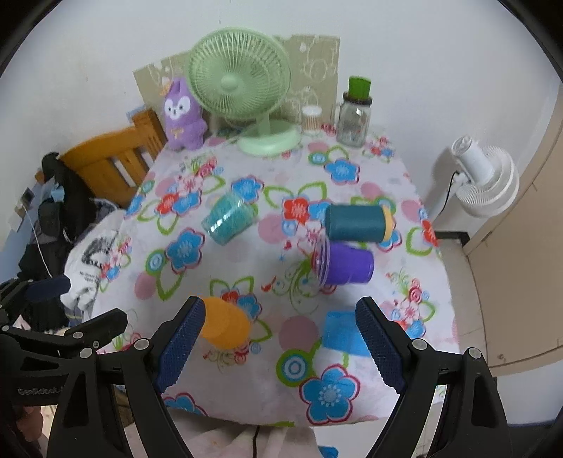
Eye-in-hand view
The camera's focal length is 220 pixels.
> Which way do you tap the green lid, left or right in this view, to close the gap between it and the teal cup near 229,217?
left
> If the purple cup near 339,263 were spun around to face directly away from the teal cup near 229,217, which side of the picture would it be facing, right or left?
right
